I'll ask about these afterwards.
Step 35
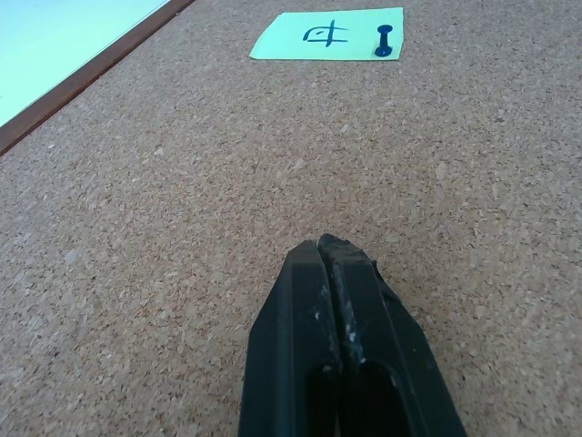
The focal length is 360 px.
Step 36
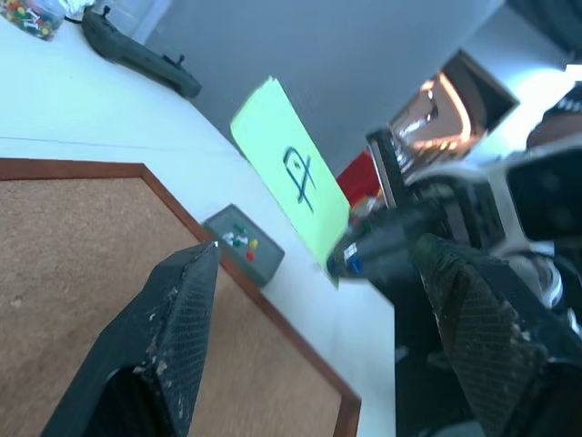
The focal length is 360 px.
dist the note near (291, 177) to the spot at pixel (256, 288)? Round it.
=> about 19 centimetres
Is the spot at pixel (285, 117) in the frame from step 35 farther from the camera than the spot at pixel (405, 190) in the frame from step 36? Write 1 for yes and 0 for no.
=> 0
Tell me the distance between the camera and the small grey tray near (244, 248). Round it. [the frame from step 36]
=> about 37 centimetres
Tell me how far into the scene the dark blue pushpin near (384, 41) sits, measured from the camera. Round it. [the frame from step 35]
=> about 18 centimetres
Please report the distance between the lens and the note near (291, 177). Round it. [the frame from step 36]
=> about 15 centimetres
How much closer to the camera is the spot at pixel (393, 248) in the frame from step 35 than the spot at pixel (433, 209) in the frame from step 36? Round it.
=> 7 centimetres
